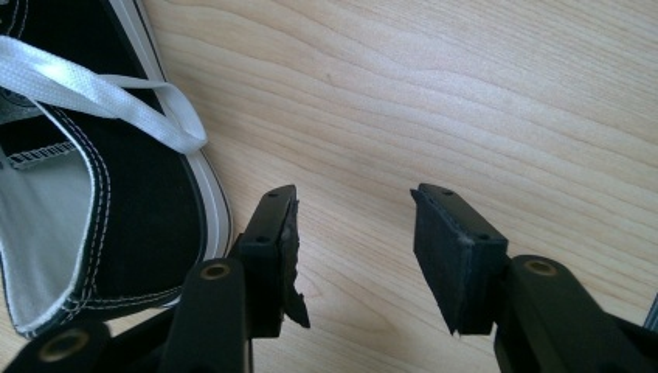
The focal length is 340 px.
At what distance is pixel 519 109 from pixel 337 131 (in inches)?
3.53

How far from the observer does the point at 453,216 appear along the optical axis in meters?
0.082

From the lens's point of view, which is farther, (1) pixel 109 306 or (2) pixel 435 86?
(2) pixel 435 86

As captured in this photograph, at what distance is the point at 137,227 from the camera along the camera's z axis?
0.117 metres

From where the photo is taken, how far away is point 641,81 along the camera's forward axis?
159 millimetres

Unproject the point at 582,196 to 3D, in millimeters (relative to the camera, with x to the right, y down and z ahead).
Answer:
(122, 4, 160)

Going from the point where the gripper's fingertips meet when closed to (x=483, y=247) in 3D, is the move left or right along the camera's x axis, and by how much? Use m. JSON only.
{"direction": "right", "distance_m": 0.024}

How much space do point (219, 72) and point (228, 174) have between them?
0.055 m

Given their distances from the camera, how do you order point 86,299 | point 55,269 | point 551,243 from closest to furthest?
1. point 86,299
2. point 55,269
3. point 551,243

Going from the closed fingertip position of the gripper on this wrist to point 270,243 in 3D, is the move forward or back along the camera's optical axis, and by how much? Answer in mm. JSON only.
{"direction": "back", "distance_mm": 39}

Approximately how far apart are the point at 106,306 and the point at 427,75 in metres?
0.165

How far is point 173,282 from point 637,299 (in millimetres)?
208

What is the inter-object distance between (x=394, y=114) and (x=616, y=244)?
122 millimetres

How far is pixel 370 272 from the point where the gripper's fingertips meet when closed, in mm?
67

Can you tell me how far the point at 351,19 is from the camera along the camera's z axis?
0.566ft

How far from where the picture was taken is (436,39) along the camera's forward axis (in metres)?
0.169

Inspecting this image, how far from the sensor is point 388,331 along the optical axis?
0.167 meters

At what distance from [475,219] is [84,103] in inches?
5.11

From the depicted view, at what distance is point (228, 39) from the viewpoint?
0.584 feet

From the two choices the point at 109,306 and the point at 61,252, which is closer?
the point at 109,306

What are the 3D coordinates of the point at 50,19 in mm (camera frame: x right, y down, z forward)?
(-113, -69, 137)

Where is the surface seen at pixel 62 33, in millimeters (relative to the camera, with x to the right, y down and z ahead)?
(-109, -63, 138)

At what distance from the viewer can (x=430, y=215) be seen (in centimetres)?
9.3

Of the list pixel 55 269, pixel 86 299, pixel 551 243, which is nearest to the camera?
pixel 86 299

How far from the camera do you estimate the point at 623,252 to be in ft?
0.518

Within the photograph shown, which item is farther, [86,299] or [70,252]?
[70,252]

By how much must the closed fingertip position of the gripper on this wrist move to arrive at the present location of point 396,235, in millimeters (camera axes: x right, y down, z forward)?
(25, 16, 55)
